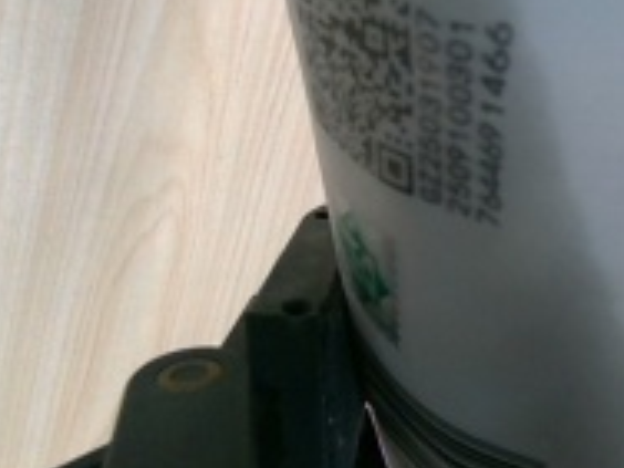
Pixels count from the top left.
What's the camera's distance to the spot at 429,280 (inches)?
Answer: around 2.6 in
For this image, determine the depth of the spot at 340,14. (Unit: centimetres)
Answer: around 5.8 cm
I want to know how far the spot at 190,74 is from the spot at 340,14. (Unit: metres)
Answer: around 0.185 m
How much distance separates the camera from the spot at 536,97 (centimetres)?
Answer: around 5.1 cm
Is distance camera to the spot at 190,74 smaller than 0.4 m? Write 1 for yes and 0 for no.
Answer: 1
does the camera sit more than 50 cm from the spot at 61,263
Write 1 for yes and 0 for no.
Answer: 0
